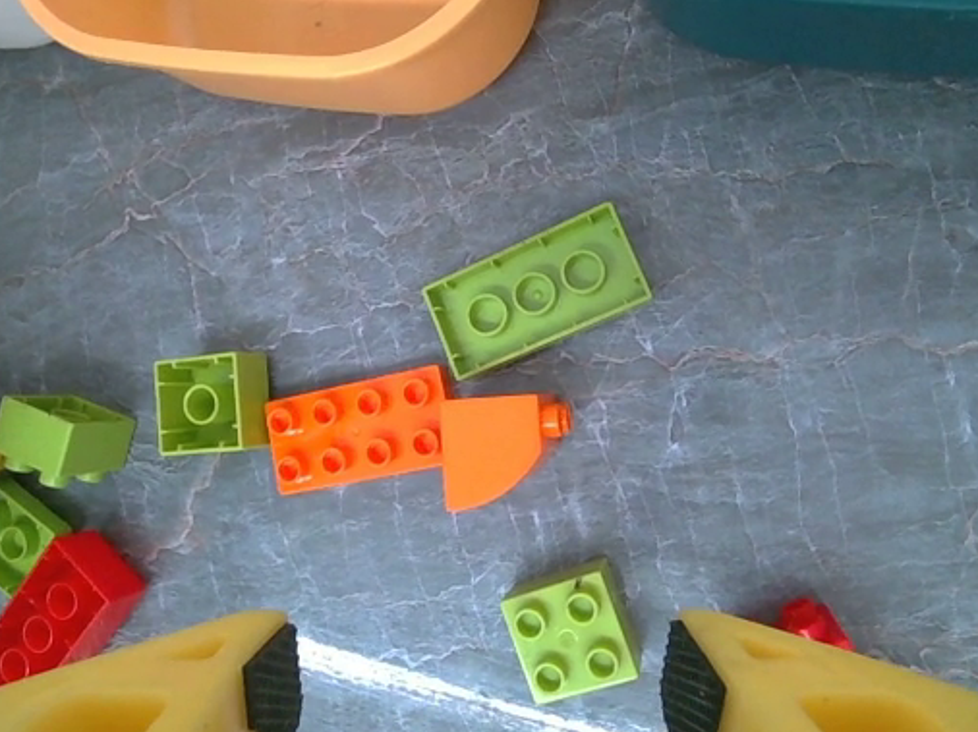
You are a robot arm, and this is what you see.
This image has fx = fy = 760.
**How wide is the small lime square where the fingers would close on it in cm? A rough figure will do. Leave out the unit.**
3

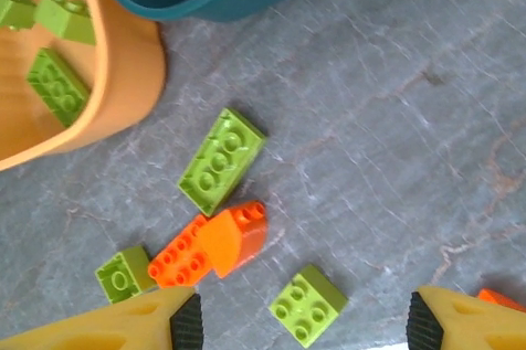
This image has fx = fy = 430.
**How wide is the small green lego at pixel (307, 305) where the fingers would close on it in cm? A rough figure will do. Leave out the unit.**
4

